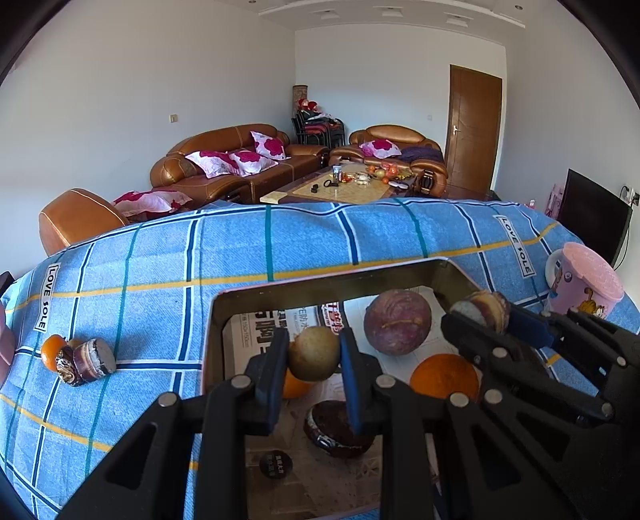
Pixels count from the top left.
Farther one, the tin tray seen at (224, 316) or the blue checked worktop seen at (160, 260)?
=> the blue checked worktop
Guess how far the surface at (215, 469) is from the lens.
=> 4.1 cm
depth of the surface at (496, 158)
=> 290.2 cm
the surface at (365, 348) vs the surface at (306, 142), which is further away
=> the surface at (306, 142)
What distance is the surface at (450, 263) from the camera at?
=> 19.6 cm
